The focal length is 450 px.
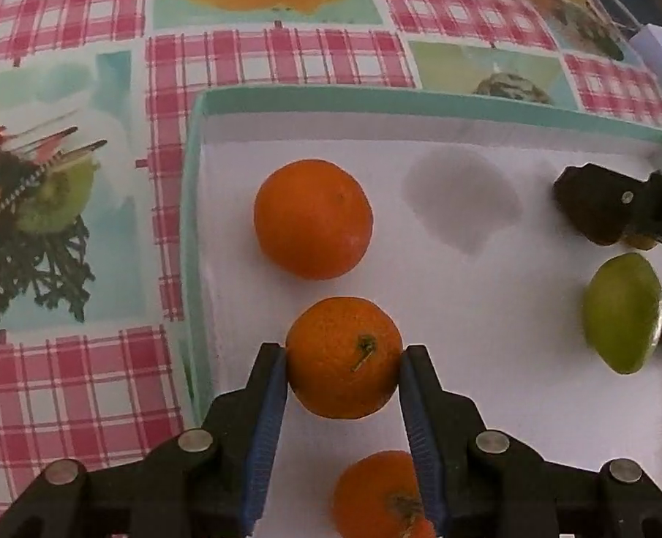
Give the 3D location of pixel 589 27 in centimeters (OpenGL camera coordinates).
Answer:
(20.3, 18.6, -27.2)

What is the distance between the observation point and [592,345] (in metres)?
0.181

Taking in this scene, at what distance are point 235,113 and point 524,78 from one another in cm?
16.9

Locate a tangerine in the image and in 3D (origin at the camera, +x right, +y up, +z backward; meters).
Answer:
[345,356], at (0.004, -0.023, -0.114)

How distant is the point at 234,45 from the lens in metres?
0.176

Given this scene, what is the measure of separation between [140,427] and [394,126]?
148 millimetres

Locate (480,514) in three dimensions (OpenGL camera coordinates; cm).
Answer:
(2.5, -4.3, -6.6)

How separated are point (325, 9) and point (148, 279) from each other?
154 millimetres

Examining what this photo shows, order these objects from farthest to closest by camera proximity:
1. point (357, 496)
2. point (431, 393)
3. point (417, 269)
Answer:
point (417, 269) > point (357, 496) > point (431, 393)

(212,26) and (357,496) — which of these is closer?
(357,496)

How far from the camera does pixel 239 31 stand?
0.179 meters

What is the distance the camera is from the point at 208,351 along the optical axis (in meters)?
0.140

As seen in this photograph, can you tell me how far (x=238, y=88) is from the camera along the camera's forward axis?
0.140 meters

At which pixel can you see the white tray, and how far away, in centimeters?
(477, 105), 17.4 centimeters

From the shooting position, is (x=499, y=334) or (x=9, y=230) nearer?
(x=9, y=230)

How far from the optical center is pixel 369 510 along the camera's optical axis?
11.3cm

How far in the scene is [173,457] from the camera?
74mm

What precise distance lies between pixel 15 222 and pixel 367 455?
151 millimetres

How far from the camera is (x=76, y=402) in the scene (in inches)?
4.95
